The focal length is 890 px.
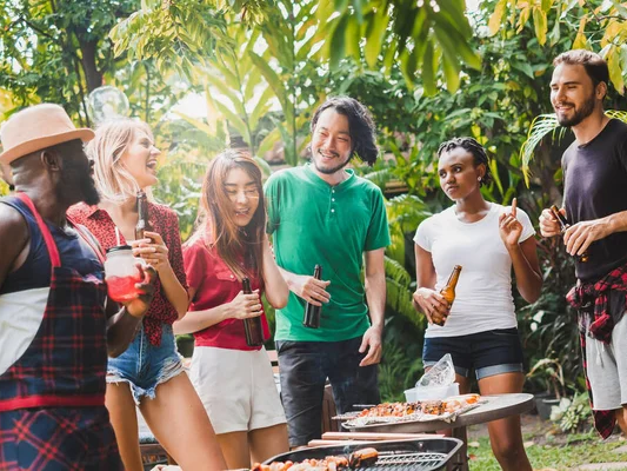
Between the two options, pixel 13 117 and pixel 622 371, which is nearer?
pixel 13 117

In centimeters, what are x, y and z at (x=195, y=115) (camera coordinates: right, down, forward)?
(-136, -138, 1024)

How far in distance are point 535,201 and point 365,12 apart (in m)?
7.59

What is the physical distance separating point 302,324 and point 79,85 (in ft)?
14.9

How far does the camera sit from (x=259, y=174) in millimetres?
4208

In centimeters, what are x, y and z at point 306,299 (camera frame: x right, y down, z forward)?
(-3, 31, 430)

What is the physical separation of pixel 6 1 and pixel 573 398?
639 cm

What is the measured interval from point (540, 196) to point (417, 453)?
677 centimetres

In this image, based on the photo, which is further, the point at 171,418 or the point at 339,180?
the point at 339,180

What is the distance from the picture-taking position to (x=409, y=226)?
9162 mm

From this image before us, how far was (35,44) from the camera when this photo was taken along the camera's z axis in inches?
339

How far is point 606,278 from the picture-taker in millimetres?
4204

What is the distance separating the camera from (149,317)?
3.59m

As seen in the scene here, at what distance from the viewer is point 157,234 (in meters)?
3.31

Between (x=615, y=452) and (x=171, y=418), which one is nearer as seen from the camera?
(x=171, y=418)

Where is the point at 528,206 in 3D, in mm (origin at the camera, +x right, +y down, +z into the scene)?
(2229, -298, 9191)

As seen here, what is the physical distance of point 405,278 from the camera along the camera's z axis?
9475 mm

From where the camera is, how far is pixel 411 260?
404 inches

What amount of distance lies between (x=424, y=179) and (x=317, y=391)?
527 centimetres

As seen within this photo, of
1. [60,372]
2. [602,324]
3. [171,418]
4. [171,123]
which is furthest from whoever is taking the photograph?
[171,123]

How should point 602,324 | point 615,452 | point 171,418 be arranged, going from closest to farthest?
point 171,418
point 602,324
point 615,452

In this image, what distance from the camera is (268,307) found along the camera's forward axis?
9001mm

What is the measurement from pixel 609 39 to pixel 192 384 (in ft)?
9.38
